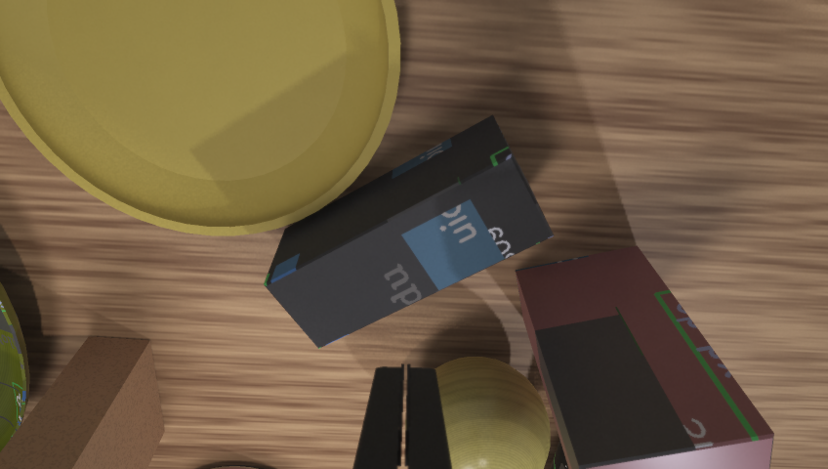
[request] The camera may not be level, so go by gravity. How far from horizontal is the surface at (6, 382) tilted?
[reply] 29 deg
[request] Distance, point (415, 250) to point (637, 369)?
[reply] 86 millimeters
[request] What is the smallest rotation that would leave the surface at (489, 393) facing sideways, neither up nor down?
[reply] 13 deg
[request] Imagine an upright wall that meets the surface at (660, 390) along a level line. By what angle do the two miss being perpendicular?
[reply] 90 deg
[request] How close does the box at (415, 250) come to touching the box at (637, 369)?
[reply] 35 millimeters
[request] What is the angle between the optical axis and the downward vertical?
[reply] 29 deg
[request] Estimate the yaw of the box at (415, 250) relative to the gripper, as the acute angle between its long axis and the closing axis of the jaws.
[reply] 32 deg
